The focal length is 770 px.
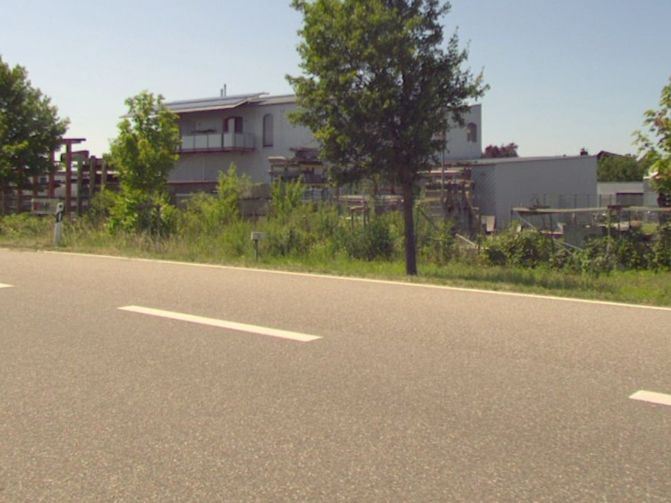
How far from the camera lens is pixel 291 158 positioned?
5578 cm

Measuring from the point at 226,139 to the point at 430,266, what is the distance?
37859 millimetres

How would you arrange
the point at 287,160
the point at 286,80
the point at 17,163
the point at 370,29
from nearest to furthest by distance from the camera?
the point at 370,29, the point at 286,80, the point at 17,163, the point at 287,160

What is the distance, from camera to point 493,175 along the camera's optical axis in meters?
47.0

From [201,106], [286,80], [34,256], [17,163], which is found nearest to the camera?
[34,256]

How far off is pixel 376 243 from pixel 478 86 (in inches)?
328

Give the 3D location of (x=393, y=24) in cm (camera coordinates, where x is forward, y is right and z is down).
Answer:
(1631, 126, -477)

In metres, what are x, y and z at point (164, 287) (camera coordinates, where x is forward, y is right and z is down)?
(11.21, -2.47, 0.50)

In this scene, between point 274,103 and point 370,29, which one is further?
point 274,103

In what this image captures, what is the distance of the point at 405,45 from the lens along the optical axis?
16.5 m

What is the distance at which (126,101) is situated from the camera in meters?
23.7

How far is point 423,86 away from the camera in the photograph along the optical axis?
54.4 feet

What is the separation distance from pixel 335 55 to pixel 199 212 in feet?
43.5

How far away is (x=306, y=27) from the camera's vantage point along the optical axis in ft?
54.8

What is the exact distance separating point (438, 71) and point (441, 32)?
3.28 feet

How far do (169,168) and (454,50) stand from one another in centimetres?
1155

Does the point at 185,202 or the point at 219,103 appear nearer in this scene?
the point at 185,202

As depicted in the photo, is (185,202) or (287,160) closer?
(185,202)

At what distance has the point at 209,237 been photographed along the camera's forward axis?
2906 cm

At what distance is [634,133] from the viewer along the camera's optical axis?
18.6 metres

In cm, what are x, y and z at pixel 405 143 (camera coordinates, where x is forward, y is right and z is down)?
(1736, 157, -239)

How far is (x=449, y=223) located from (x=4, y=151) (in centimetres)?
1775

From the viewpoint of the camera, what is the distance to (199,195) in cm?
3750
